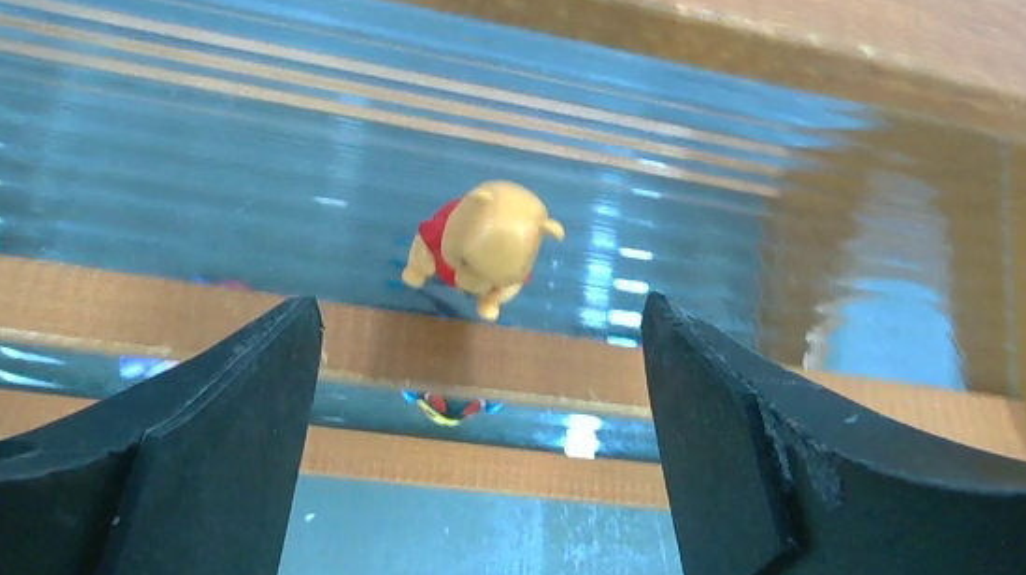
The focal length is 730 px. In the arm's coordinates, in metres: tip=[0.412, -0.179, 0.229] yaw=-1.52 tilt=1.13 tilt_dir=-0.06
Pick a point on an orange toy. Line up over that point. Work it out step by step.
Orange toy: pixel (477, 243)
Going straight down, the gripper lands at: (436, 337)
Gap right in the image ≈ 0.003 m
Gap up in the image ≈ 0.018 m
Image right, in the arm's axes = (cos(yaw), sin(yaw)) = (cos(-1.52), sin(-1.52)) = (0.051, -0.999)
Image up, in the arm's axes = (-sin(yaw), cos(yaw)) = (0.999, 0.051)
Move = gap right × image right + gap up × image up = 0.003 × (0.051, -0.999) + 0.018 × (0.999, 0.051) = (0.018, -0.002) m
New position = tip + move = (0.412, -0.179) + (0.018, -0.002) = (0.430, -0.181) m
Distance to move = √(0.018² + (-0.002)²) = 0.018 m
Lined up already (within 0.02 m)? 0.018 < 0.02, so yes
